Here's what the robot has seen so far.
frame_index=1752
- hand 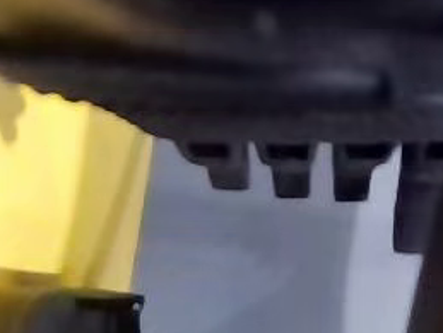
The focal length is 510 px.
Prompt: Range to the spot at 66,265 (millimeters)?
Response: 374 millimeters

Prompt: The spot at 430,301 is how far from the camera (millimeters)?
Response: 62 millimeters

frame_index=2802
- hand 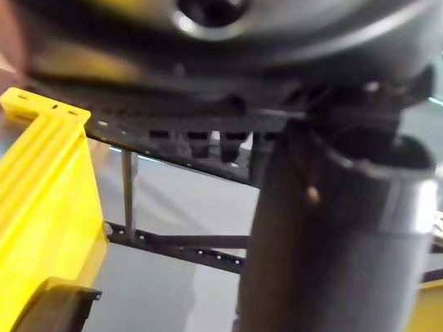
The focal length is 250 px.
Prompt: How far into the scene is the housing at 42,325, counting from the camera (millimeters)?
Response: 275 millimeters

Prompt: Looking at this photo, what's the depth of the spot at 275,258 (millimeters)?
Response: 57 millimeters

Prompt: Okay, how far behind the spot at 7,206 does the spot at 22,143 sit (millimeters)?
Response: 40 millimeters

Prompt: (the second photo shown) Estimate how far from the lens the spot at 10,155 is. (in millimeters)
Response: 262 millimeters

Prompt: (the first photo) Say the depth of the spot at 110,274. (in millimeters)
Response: 488 millimeters

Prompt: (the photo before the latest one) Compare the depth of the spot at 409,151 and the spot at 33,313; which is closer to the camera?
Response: the spot at 409,151

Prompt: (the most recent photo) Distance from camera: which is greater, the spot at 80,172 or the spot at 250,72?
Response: the spot at 80,172

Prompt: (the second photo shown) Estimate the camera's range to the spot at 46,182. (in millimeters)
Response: 262 millimeters

